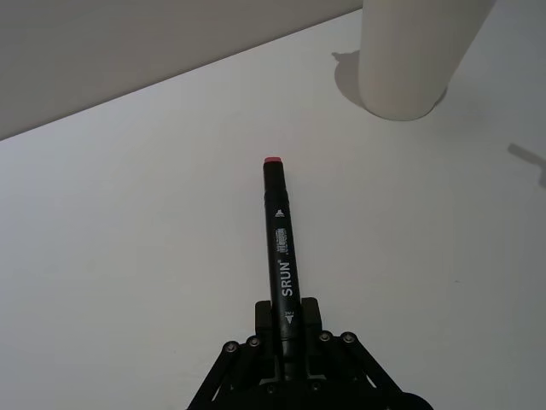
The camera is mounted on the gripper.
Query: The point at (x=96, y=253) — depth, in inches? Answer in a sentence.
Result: The estimated depth of the point at (x=96, y=253) from the camera is 7.8 in.
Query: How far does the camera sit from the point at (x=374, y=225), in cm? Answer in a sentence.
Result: The depth of the point at (x=374, y=225) is 20.9 cm.
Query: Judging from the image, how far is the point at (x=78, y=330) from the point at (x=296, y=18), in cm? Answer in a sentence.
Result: A string stretched from the point at (x=78, y=330) to the point at (x=296, y=18) would measure 31.4 cm.
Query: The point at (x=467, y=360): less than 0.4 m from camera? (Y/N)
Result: Y
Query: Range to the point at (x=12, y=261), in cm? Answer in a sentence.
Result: The z-distance from the camera to the point at (x=12, y=261) is 19.3 cm.
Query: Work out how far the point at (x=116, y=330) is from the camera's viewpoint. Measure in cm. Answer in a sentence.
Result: Relative to the camera, the point at (x=116, y=330) sits at a depth of 17.6 cm.
